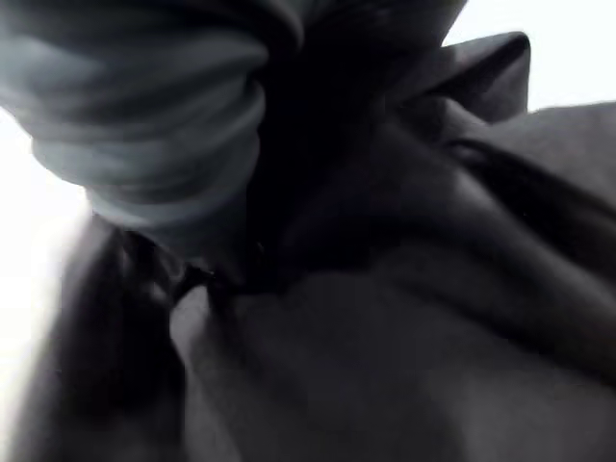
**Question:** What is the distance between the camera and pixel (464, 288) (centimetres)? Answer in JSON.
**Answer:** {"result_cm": 6.8}

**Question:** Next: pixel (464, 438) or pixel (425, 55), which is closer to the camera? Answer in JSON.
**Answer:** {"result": "pixel (464, 438)"}

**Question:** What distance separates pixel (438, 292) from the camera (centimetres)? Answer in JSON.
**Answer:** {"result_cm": 6.9}

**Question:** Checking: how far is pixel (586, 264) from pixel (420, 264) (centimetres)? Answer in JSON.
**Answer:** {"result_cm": 3.4}

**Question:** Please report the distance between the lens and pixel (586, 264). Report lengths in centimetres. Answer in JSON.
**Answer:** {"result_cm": 6.6}

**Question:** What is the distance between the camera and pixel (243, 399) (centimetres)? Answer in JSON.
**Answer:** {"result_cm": 6.8}

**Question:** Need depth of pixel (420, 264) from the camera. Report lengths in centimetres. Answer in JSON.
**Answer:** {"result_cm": 7.6}

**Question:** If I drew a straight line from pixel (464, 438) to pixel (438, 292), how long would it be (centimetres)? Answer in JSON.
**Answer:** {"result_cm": 2.9}

